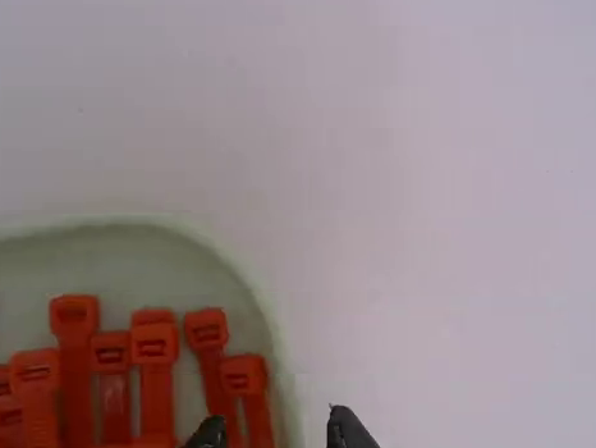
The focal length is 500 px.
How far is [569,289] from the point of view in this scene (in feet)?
0.44

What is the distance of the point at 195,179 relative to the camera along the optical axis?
0.398 ft

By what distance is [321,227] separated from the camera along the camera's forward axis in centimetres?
12.5

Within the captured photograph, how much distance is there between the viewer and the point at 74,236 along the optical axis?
10.8 centimetres

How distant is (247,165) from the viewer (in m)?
0.12

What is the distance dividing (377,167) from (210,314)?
2.24 inches

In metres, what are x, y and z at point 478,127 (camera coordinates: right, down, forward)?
(0.048, -0.026, 0.137)

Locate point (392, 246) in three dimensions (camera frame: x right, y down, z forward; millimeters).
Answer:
(24, 6, 128)

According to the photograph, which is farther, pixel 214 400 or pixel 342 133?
pixel 342 133

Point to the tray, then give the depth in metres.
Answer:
(115, 252), 0.109 metres

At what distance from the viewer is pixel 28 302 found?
0.10 meters

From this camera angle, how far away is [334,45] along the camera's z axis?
0.438 ft

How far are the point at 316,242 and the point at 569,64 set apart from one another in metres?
0.09

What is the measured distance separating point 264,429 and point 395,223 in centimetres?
6.0

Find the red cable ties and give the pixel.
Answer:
(77, 368)

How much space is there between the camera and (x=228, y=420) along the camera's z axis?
106 mm

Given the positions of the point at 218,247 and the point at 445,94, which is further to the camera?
the point at 445,94

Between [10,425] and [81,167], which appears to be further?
[81,167]

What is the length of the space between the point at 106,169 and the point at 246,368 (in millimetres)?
57
